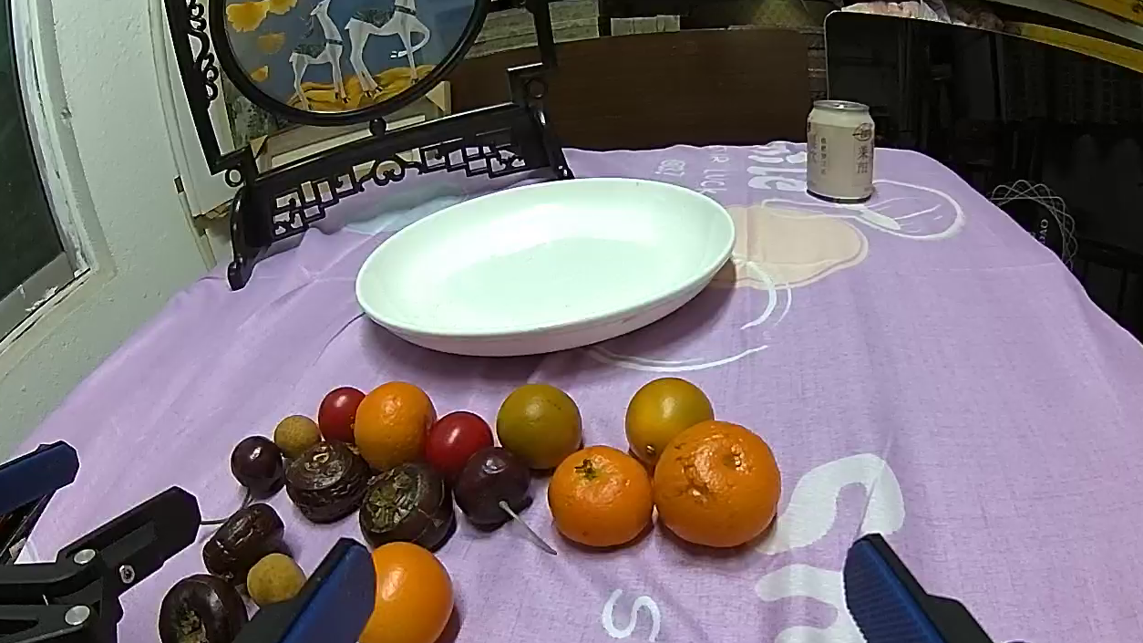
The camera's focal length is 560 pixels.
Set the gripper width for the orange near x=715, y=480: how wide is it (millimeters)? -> I'd say 43 millimeters.
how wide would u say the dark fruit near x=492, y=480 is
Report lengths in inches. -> Around 1.2 inches, I'd say.
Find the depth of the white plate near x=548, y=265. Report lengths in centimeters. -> About 39.4 centimeters from the camera.
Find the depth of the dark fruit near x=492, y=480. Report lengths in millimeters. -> Roughly 206 millimeters from the viewpoint.
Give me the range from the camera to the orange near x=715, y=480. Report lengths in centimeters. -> Close to 17.9 centimeters.
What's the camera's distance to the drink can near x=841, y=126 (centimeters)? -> Somewhere near 43.2 centimeters.
